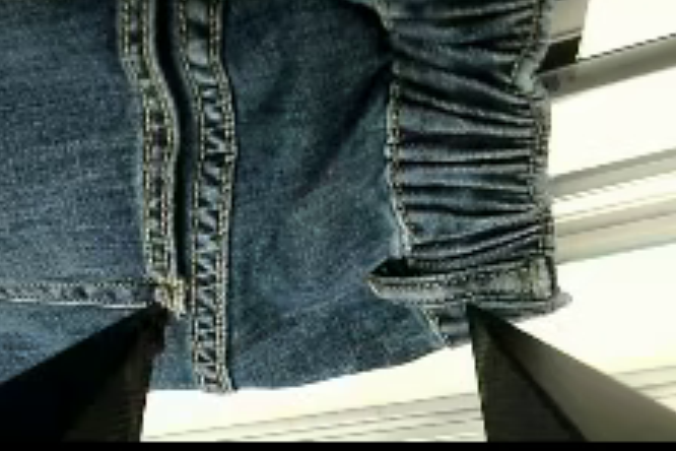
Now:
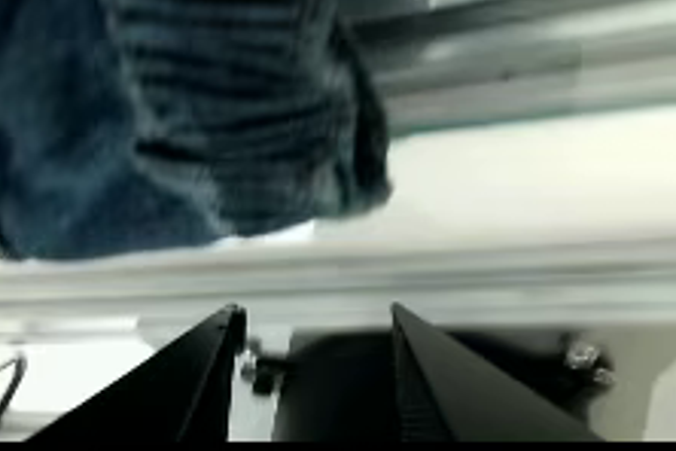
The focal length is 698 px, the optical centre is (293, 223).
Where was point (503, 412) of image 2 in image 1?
on the gripper
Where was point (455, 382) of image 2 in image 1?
on the gripper
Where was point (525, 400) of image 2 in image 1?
on the gripper
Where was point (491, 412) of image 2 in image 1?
on the gripper
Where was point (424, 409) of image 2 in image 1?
on the gripper
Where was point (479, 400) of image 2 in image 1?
on the gripper
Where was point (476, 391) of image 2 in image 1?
on the gripper
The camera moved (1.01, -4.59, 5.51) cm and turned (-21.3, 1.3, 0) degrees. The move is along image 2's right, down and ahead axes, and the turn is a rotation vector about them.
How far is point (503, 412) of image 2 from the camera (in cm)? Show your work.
Same point in image 1: it moves with the camera, so can't triangulate
Depth ≈ 11.1 cm
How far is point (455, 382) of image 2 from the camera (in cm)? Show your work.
Same point in image 1: it moves with the camera, so can't triangulate
Depth ≈ 12.3 cm
